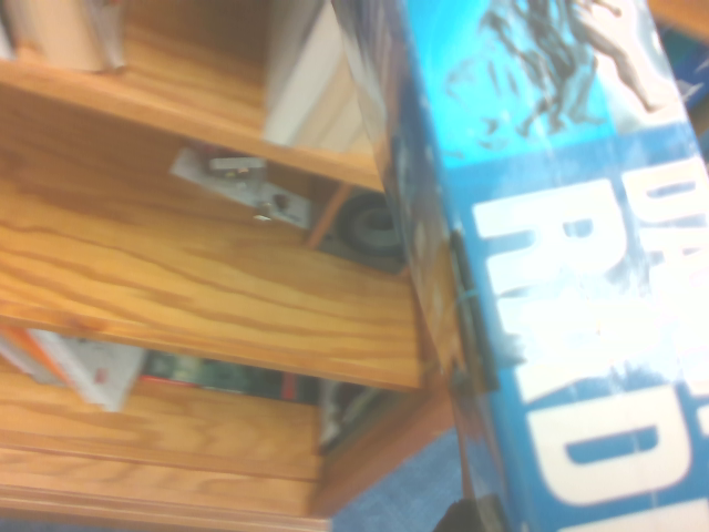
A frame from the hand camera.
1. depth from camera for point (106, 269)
about 0.705m
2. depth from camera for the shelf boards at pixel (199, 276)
about 0.747m
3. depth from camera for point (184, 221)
about 0.775m
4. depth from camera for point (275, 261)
about 0.800m
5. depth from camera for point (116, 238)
about 0.728m
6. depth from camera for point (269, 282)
about 0.782m
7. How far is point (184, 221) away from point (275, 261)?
about 0.114m
